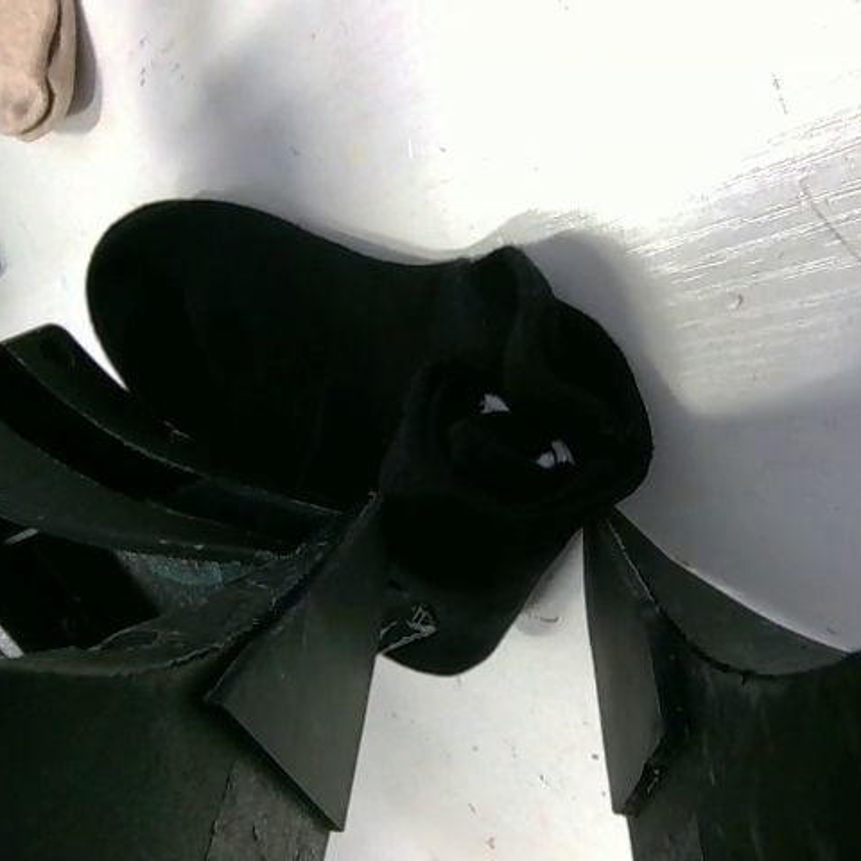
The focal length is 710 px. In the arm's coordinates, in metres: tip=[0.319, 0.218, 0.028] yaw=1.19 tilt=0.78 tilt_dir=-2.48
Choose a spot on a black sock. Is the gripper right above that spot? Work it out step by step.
Black sock: at (266, 343)
Spot straight below the gripper: (486, 514)
Error right in the picture: about -0.082 m
Error up in the picture: about 0.017 m
Picture right, in the arm's axes = (cos(yaw), sin(yaw)) = (cos(1.19), sin(1.19)) = (0.372, 0.928)
Picture up, in the arm's axes = (-sin(yaw), cos(yaw)) = (-0.928, 0.372)
Move = error right * picture right + error up * picture up = -0.082 * (0.372, 0.928) + 0.017 * (-0.928, 0.372) = (-0.046, -0.070) m
New position = tip + move = (0.319, 0.218) + (-0.046, -0.070) = (0.273, 0.148) m
Distance to move = sqrt((-0.046)^2 + (-0.070)^2) = 0.084 m
Lined up (within 0.02 m)? 0.084 >= 0.02, so no
